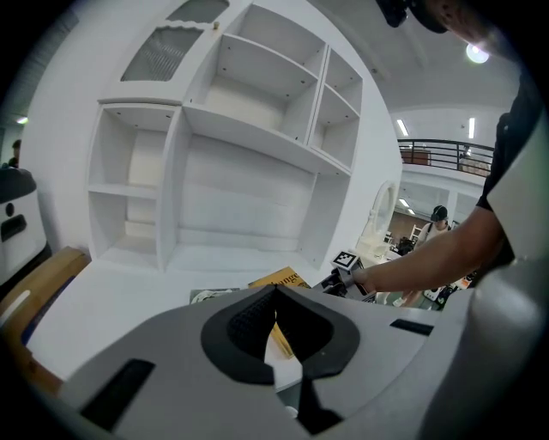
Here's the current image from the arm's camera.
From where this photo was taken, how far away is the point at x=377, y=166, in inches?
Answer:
40.8 in.
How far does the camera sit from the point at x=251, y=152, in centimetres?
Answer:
57.4 cm.
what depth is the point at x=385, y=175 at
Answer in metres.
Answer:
1.185 m.
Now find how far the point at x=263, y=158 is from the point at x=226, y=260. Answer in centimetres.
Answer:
51.2 cm.
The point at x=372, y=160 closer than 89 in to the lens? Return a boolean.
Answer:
True
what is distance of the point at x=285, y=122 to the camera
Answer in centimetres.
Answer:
54.3 cm.
